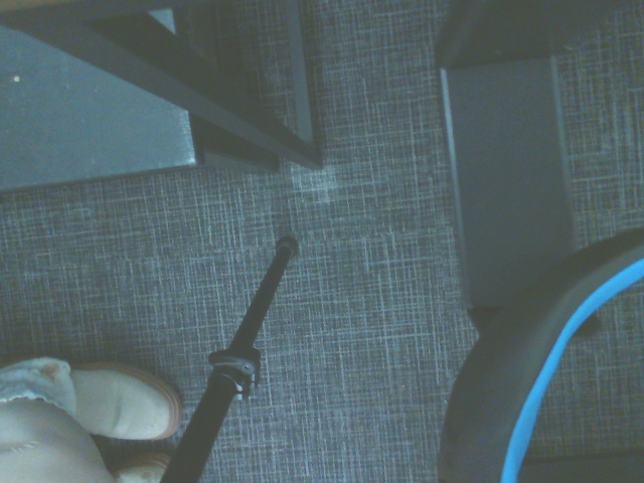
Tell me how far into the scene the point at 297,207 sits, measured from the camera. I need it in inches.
~35.1 inches.
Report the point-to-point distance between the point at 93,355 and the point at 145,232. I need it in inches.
~8.2 inches.
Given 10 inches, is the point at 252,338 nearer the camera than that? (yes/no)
No.
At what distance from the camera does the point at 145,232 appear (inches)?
~36.2 inches.
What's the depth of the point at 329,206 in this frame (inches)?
~34.9 inches.
